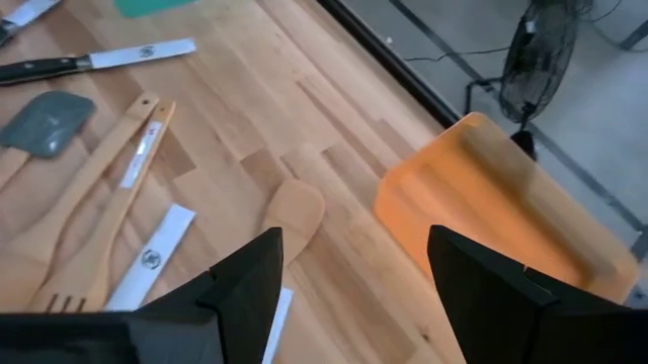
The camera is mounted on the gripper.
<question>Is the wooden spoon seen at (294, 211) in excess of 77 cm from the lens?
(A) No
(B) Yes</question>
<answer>A</answer>
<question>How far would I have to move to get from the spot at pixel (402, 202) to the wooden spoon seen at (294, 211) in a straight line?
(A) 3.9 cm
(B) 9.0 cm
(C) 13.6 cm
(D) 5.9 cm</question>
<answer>C</answer>
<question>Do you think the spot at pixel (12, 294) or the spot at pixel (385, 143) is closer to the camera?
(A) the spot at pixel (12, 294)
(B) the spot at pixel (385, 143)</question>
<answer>A</answer>
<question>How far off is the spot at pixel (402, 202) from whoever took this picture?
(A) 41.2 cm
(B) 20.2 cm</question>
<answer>A</answer>
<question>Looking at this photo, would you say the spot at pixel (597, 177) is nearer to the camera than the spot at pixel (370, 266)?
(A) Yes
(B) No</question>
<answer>B</answer>
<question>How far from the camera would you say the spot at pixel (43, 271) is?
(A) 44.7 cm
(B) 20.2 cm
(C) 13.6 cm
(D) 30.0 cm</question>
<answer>D</answer>
